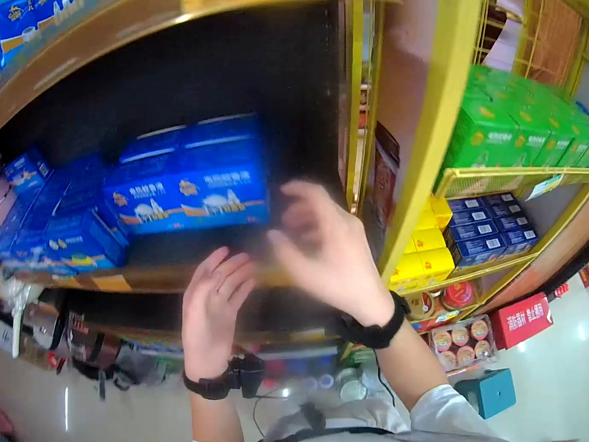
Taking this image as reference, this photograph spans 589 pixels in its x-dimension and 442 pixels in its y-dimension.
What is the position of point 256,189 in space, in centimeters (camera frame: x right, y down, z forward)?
(-5.3, -4.3, 36.0)

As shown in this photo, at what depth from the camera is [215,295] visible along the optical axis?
31.7 cm

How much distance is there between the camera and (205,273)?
315mm

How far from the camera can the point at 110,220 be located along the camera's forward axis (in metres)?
0.356

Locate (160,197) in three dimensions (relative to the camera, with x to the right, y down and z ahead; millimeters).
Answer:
(-204, -34, 362)

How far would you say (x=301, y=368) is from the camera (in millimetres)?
1094

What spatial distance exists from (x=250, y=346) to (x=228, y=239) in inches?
26.21

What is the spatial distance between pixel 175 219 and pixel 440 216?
0.501 m

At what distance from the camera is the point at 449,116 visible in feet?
0.572

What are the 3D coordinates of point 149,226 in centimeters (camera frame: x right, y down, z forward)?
(-24.7, 1.1, 40.2)

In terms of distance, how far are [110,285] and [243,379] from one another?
29.2 cm

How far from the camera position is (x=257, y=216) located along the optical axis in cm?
40.0

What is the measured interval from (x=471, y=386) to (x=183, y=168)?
1.580 metres

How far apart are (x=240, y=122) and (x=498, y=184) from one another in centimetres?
38.6

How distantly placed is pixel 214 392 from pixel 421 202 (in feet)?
1.091

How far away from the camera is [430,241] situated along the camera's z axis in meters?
0.449

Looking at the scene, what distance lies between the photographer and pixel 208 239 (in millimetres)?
423

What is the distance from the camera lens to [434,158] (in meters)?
0.210
